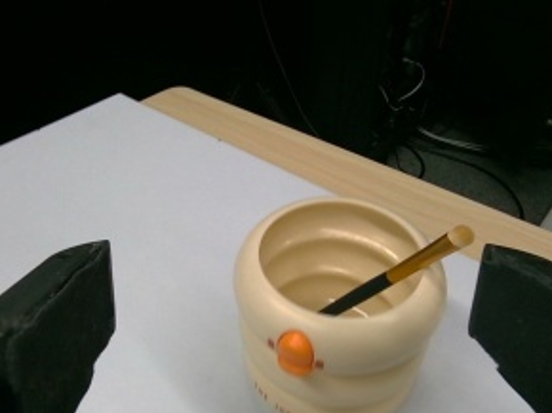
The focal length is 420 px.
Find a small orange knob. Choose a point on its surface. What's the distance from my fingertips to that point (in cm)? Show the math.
Where the fingertips would meet: at (283, 252), depth ~ 11.2 cm
Small orange knob: at (297, 351), depth ~ 17.2 cm
Ahead = object depth - fingertip depth = 17.2 - 11.2 = 6.0 cm
Right of the fingertips ~ 1.1 cm
Down from the fingertips ~ 4.5 cm
Distance = sqrt(ahead**2 + right**2 + down**2) = sqrt(6.0**2 + 1.1**2 + 4.5**2) = 7.6 cm
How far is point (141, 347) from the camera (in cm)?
28.2
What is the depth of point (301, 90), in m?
1.48
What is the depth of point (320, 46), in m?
1.34
